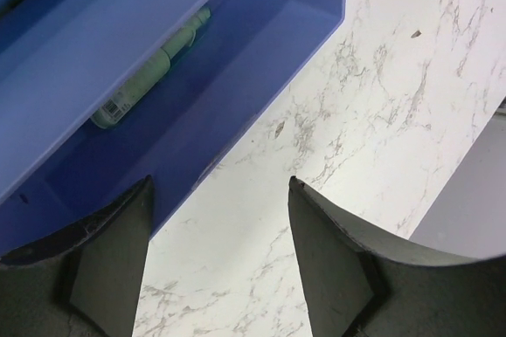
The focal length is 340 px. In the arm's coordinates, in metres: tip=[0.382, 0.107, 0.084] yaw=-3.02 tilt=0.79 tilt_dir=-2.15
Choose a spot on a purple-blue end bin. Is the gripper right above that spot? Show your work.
Purple-blue end bin: pixel (296, 8)
Spot straight below the gripper: (209, 179)
Offset right in the image ~ 0.064 m
Offset up in the image ~ 0.077 m
Image right, in the arm's axes = (cos(yaw), sin(yaw)) = (cos(-3.02), sin(-3.02)) = (-0.993, -0.121)
Image up, in the arm's axes = (-sin(yaw), cos(yaw)) = (0.121, -0.993)
Move = offset right * image right + offset up * image up = 0.064 * (-0.993, -0.121) + 0.077 * (0.121, -0.993) = (-0.054, -0.084) m
New position = tip + move = (0.382, 0.107) + (-0.054, -0.084) = (0.328, 0.023) m
Length of the move = sqrt((-0.054)**2 + (-0.084)**2) = 0.100 m
Lined up (within 0.02 m)? 0.100 >= 0.02, so no
